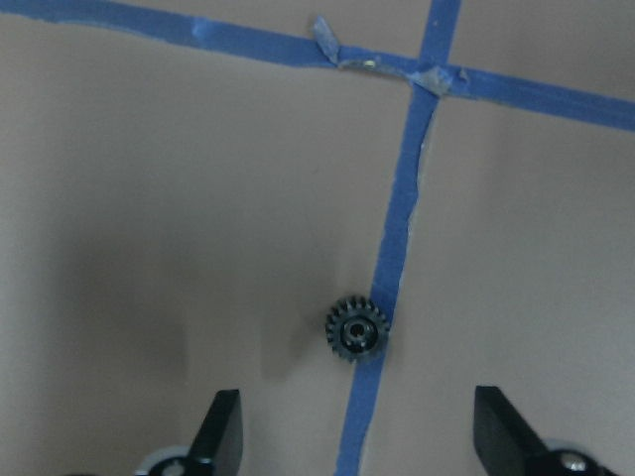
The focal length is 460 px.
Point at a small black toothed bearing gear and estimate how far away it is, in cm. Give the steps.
Location: (358, 327)
Endpoints: (357, 297), (357, 361)
Apparent size = 361 - 297 = 64 px
Actual size ≈ 2.4 cm
Distance from the camera = focal length × actual size / apparent size = 460 × 2.4 / 64 = 17.2 cm
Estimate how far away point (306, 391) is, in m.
0.174
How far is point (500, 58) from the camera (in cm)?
16.1
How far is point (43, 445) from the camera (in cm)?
17.4
